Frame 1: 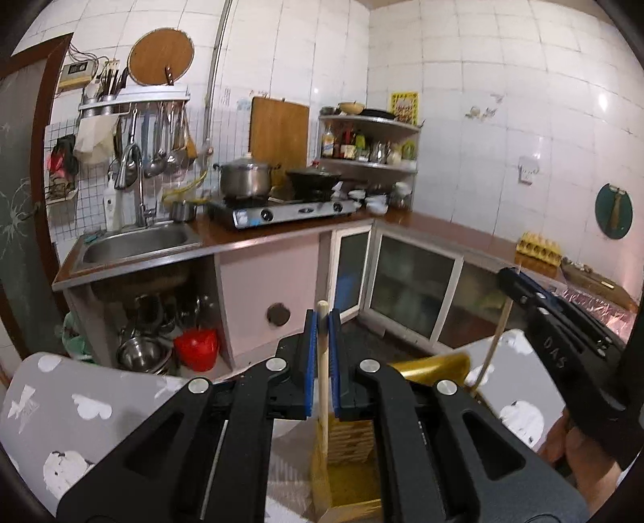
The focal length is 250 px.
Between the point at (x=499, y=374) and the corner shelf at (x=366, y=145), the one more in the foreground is the point at (x=499, y=374).
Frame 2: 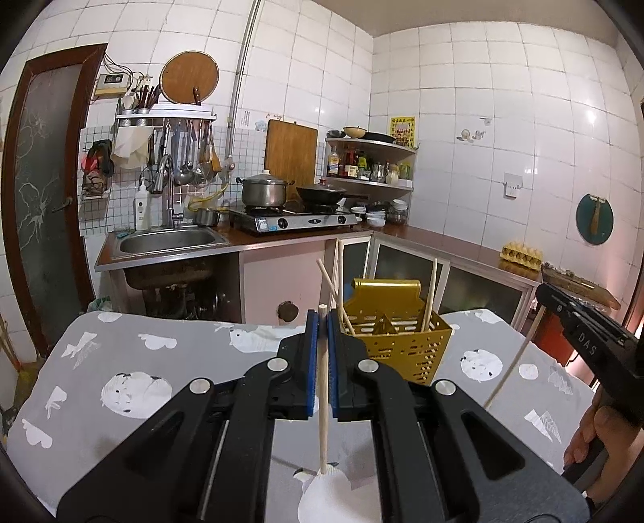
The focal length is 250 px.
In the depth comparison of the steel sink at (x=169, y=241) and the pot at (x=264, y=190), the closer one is the steel sink.
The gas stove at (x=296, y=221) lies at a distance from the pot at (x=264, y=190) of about 22.8 centimeters.
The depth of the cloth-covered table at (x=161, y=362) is 31.7 centimeters.
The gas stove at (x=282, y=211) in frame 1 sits 104.6 centimeters from the camera.
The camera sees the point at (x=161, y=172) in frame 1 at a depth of 97.2 centimeters.
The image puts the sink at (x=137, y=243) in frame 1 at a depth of 77.4 centimeters.
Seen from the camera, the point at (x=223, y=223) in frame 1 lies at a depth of 101.0 centimeters.
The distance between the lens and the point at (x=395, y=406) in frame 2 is 5.4 centimeters.
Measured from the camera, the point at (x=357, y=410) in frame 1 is 6.3 centimeters away.
